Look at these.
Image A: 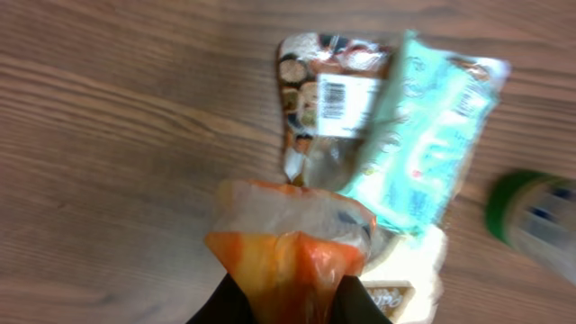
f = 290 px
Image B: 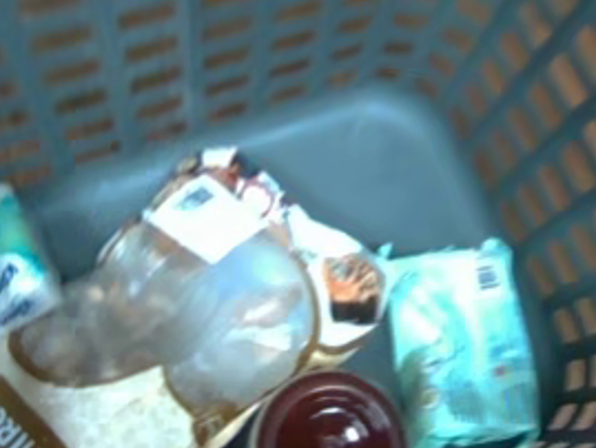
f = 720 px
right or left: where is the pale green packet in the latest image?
right
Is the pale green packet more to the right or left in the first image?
right
